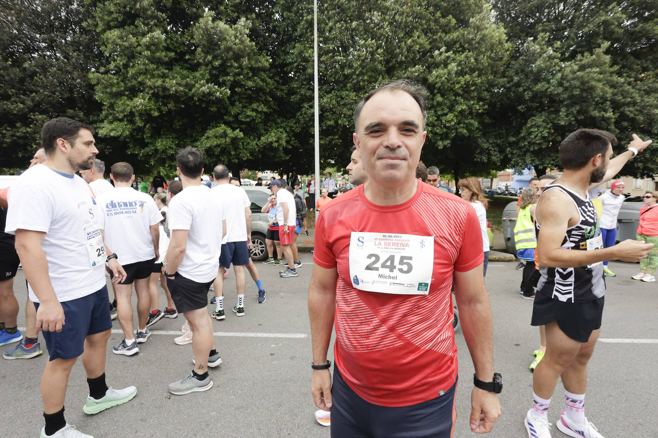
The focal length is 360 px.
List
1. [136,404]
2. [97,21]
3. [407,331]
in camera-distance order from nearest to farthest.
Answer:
[407,331], [136,404], [97,21]

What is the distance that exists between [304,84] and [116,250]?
1239 centimetres

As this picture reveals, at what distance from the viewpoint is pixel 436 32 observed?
1391cm

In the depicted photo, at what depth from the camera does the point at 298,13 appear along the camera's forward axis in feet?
45.9

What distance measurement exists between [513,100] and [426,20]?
203 inches

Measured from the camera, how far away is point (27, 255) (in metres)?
2.11

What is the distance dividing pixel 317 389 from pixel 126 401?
2.13 meters

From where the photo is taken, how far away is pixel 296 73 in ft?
48.9

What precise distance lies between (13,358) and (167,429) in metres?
2.21

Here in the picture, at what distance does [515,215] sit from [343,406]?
8125 mm

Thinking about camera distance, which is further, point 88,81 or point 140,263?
point 88,81

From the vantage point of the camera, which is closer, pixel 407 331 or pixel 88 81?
pixel 407 331

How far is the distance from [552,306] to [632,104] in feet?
51.5

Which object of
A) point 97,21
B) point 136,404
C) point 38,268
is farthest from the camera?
point 97,21

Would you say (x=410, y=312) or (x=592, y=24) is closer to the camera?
(x=410, y=312)

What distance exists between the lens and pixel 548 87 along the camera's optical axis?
1362 cm

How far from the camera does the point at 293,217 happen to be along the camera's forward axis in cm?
693

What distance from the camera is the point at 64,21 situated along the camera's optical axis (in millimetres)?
14836

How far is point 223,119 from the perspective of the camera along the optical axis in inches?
551

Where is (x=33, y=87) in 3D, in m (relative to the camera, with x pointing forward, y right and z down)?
(13.85, -11.42, -5.08)

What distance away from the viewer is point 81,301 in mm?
2408

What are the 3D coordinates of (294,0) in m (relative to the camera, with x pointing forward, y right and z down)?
(14.03, -1.34, -8.57)

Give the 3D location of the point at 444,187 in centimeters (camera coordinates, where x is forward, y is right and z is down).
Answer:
(597, 192, -53)
